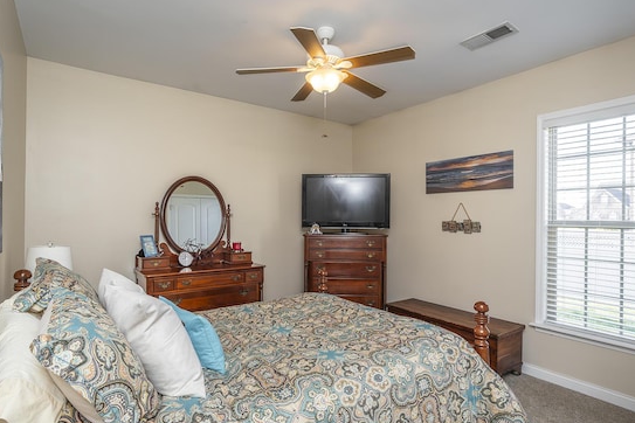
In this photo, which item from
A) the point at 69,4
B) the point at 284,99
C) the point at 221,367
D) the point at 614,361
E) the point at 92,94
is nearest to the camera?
the point at 221,367

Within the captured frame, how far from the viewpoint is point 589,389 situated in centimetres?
284

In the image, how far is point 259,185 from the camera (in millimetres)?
4274

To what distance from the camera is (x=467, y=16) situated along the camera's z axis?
94.5 inches

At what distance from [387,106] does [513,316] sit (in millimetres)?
2633

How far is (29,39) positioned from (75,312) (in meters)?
2.61

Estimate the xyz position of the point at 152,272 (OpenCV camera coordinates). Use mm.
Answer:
(-1465, 546, 3136)

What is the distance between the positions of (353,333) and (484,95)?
9.28 ft

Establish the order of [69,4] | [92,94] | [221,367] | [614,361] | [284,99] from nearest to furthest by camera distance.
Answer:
[221,367], [69,4], [614,361], [92,94], [284,99]

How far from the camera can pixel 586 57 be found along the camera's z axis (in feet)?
9.55

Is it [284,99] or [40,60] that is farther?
[284,99]

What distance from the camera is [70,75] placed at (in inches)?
123

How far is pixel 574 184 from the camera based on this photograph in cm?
303

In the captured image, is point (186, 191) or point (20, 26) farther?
point (186, 191)

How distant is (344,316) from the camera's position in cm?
234

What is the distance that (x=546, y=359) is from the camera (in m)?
3.13

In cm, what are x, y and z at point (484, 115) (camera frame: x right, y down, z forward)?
(166, -96, 359)

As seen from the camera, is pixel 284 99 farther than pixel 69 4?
Yes

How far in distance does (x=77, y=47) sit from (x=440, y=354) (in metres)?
3.38

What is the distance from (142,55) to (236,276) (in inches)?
82.7

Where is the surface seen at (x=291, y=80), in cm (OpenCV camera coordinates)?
(-25, -128, 348)

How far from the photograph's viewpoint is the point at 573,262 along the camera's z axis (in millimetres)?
3025

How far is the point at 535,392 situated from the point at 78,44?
455 cm
